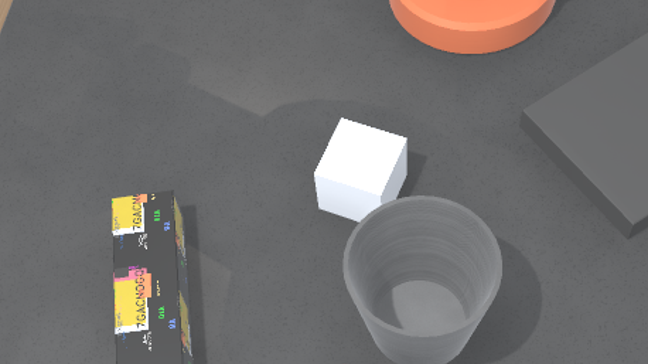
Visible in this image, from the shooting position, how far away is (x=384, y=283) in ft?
2.316

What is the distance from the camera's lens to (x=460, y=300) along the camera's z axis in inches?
27.84

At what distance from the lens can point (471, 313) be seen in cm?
68.4

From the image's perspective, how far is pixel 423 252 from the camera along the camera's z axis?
0.695m

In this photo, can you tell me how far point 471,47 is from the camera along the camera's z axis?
80.3cm

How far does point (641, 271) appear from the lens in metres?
0.717

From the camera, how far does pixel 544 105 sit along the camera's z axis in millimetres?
760

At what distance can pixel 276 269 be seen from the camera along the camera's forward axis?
2.408 ft
